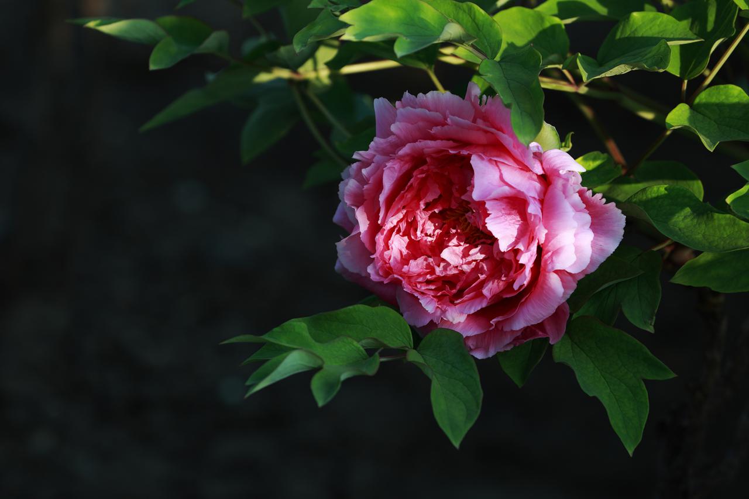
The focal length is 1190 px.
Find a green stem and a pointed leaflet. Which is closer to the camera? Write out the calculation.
Green stem: at (315, 128), depth ~ 84.3 cm
Pointed leaflet: at (612, 373), depth ~ 64.2 cm
Compare the depths: 64.2 < 84.3
Closer: pointed leaflet
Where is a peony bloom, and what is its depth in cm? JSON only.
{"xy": [469, 223], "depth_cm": 67.7}
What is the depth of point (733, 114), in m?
0.649
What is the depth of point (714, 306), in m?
0.801
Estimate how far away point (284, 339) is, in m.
0.628
